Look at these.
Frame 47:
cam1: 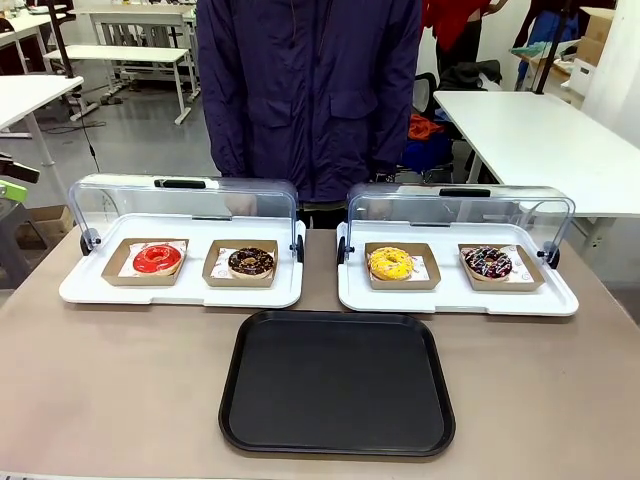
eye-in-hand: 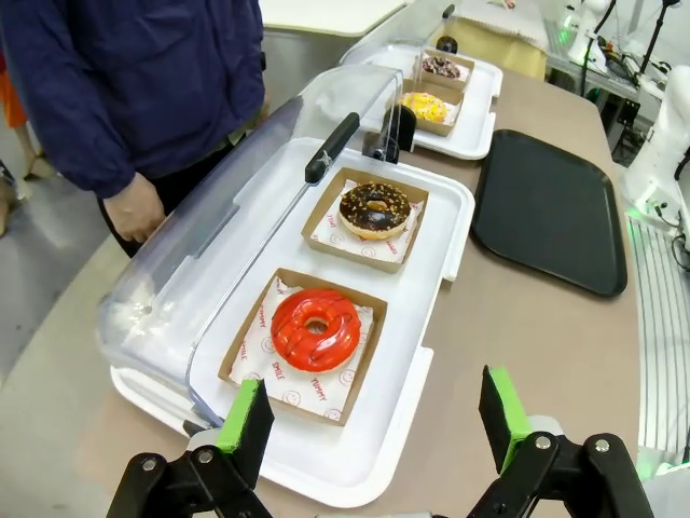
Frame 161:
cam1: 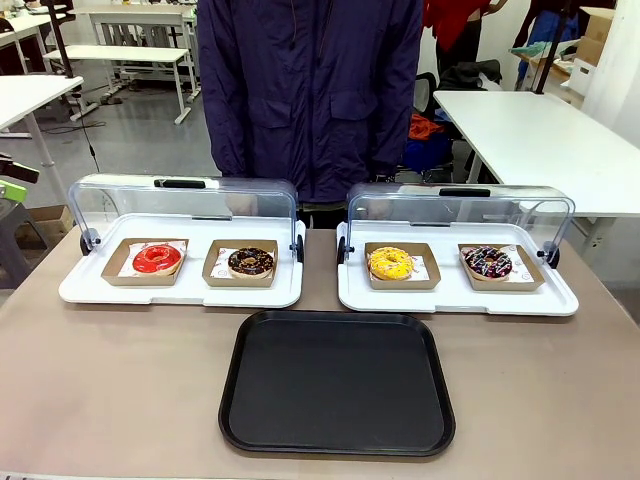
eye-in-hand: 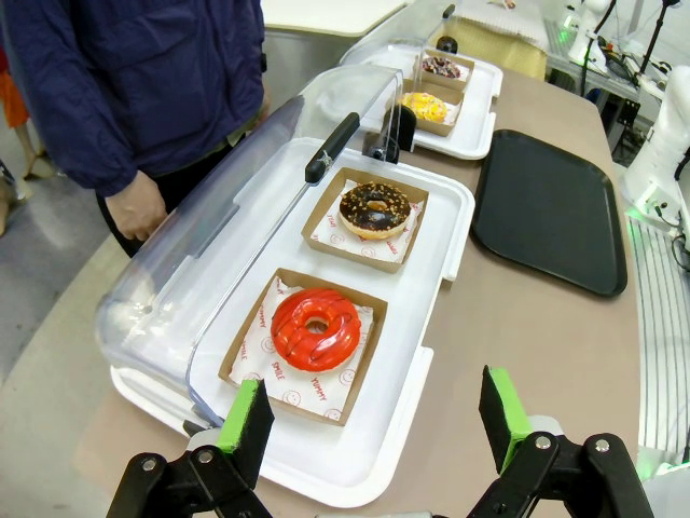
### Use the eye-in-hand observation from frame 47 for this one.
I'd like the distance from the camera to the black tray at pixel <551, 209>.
57 cm.

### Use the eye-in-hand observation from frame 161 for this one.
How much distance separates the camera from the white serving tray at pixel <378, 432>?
35 cm.

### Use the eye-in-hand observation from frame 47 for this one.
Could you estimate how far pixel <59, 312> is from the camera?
132 cm.

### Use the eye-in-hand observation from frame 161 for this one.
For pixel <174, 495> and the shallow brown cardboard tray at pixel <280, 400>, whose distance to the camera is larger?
The shallow brown cardboard tray at pixel <280, 400>.

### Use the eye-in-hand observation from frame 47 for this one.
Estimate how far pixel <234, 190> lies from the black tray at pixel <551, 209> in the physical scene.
51 cm.

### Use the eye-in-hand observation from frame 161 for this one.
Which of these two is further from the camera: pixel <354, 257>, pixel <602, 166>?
Pixel <602, 166>.

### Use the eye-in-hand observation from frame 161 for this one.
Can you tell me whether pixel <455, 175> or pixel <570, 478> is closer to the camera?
Pixel <570, 478>.

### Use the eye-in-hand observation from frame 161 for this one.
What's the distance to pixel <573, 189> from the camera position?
61 cm.

